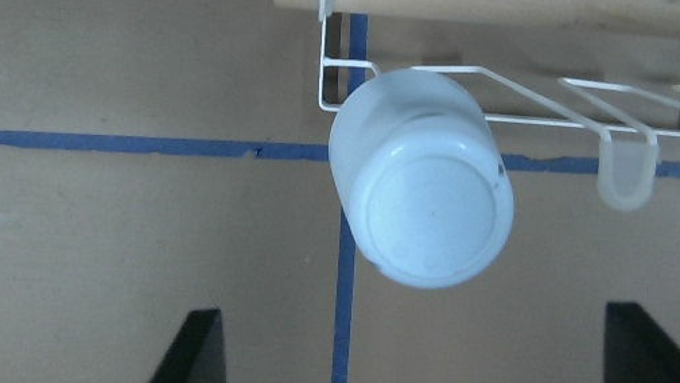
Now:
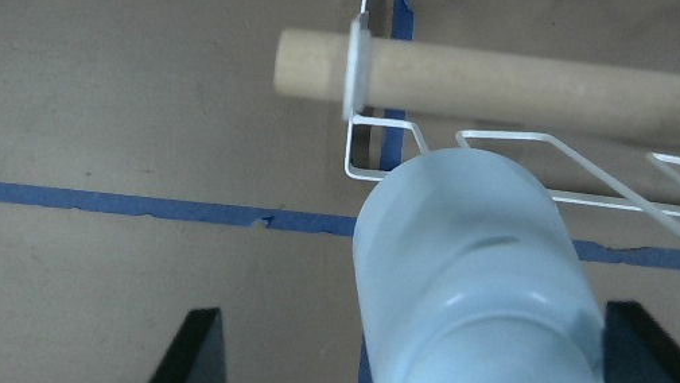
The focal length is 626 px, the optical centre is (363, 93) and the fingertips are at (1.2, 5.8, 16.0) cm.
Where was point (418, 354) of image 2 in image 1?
[376, 185]
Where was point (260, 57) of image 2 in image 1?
[245, 15]
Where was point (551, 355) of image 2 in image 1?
[467, 182]
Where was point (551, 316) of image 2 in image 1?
[467, 156]
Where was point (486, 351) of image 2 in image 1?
[423, 181]
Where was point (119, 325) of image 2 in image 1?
[134, 247]
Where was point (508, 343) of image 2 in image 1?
[438, 175]
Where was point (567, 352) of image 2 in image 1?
[478, 180]
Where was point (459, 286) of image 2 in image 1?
[403, 140]
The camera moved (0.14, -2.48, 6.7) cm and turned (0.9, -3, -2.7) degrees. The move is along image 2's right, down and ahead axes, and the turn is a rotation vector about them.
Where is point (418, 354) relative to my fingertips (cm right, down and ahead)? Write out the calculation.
In image 1: (376, 185)
Lens distortion: small
Corrected for the turn = (376, 185) rotated by (-0.9, 3, 2.7) degrees = (404, 197)
Parallax in y = 197 - 354 = -157 px
Pixels from centre = 197 - 93 = 104 px
Depth = (focal length · move down - pixels from centre · move ahead) / parallax = (626 · (-2.48) - 104 · 6.7) / (-157) = (-1552.48 - 696.8) / (-157) = -2249.28 / (-157) = 14.3 cm
Right of the camera = (x - centre x) · depth / focal length = (418 - 363) · 14.3 / 626 = 1.3 cm
Down from the camera = (y - centre y) · depth / focal length = (354 - 93) · 14.3 / 626 = 6.0 cm
From the fingertips = (right, down, depth) - fingertips = (1.3, 6.0, 14.3) - (1.2, 5.8, 16.0) = (0.1, 0.2, -1.7) cm
Is that point where the fingertips would close? yes
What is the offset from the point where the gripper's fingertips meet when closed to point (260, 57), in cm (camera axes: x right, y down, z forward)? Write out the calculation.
In image 1: (245, 15)
Lens distortion: small
Corrected for the turn = (245, 15) rotated by (-0.9, 3, 2.7) degrees = (282, 21)
Parallax in y = 21 - 57 = -36 px
Pixels from centre = 21 - 93 = -72 px
Depth = (focal length · move down - pixels from centre · move ahead) / parallax = (626 · (-2.48) - (-72) · 6.7) / (-36) = (-1552.48 - (-482.4)) / (-36) = -1070.08 / (-36) = 29.7 cm
Right of the camera = (x - centre x) · depth / focal length = (260 - 363) · 29.7 / 626 = -4.9 cm
Down from the camera = (y - centre y) · depth / focal length = (57 - 93) · 29.7 / 626 = -1.7 cm
From the fingertips = (right, down, depth) - fingertips = (-4.9, -1.7, 29.7) - (1.2, 5.8, 16.0) = (-6.1, -7.5, 13.7) cm
Is that point where the fingertips would close? no
